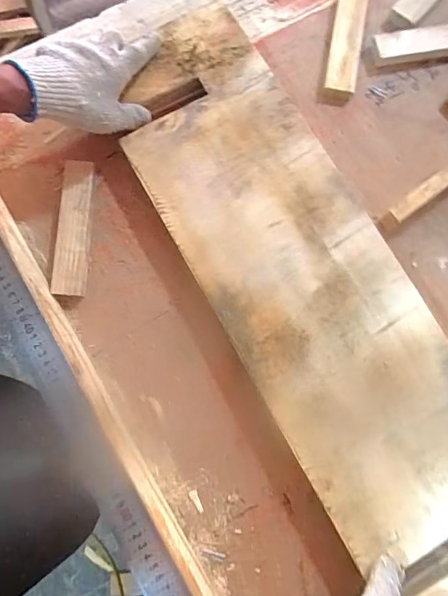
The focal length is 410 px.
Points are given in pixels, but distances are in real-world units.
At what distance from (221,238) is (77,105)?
20.0cm

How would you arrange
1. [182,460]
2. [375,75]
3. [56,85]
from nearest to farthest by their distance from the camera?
[56,85], [182,460], [375,75]

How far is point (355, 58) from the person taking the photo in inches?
19.22

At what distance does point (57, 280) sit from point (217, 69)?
0.308 m

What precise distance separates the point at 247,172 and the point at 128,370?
0.843 feet

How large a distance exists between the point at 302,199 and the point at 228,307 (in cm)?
14.4

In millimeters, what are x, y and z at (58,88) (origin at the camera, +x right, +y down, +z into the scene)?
(-164, -209, 394)

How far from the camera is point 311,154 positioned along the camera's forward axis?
1.485 ft

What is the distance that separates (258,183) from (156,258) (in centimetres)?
14.4

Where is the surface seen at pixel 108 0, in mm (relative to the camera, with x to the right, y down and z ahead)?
(-161, -415, 544)

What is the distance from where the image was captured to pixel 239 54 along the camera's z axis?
0.467m

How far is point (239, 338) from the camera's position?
1.435 ft

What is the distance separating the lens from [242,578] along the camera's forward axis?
0.441 metres

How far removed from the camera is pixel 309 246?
0.444 meters

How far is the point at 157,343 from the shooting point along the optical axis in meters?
0.466

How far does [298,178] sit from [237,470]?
32.2 centimetres

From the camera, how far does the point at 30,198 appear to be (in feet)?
1.613

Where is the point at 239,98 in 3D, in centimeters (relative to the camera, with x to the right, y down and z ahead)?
(1.8, -23.3, 46.3)

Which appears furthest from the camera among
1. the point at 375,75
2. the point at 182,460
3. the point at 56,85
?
the point at 375,75

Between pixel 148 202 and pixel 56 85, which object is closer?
pixel 56 85

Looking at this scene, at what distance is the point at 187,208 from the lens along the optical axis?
1.477 ft
